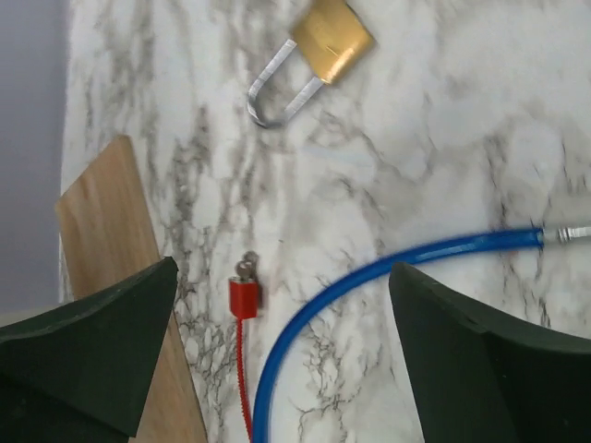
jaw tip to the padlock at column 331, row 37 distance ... 19 centimeters
